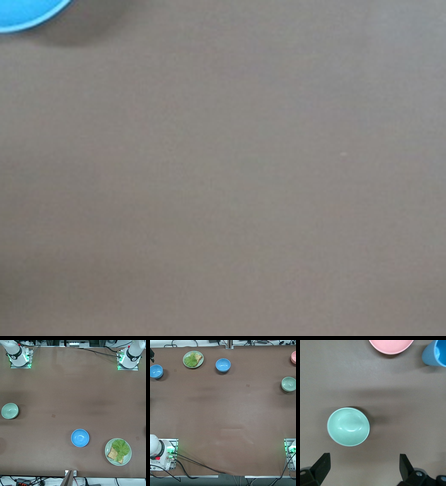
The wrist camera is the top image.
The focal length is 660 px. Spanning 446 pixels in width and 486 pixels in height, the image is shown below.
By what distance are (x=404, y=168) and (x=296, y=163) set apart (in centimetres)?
8.2

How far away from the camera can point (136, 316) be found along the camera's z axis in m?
0.51

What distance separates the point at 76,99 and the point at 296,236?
194 mm

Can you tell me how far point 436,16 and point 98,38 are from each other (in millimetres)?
244

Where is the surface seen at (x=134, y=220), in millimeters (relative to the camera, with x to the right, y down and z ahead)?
(-68, 40, 501)

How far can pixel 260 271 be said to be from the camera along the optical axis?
51.2 centimetres

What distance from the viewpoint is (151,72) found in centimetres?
48.4

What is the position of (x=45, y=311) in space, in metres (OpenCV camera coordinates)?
(-0.139, 0.112, 0.510)

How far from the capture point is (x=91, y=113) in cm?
48.7

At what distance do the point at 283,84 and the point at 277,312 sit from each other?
0.18 metres

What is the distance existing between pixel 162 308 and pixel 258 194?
11.6 cm

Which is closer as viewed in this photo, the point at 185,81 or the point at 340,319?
the point at 185,81

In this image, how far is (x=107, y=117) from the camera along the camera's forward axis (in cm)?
48.8

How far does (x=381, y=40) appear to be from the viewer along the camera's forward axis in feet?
1.59

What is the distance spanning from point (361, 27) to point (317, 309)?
0.21 metres

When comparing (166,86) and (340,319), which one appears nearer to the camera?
(166,86)

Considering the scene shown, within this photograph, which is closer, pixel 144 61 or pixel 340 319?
pixel 144 61

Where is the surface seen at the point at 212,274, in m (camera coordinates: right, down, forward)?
(-0.008, 0.083, 0.510)

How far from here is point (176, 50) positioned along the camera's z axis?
0.48m

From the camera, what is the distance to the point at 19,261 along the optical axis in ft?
1.65

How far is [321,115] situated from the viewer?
493mm
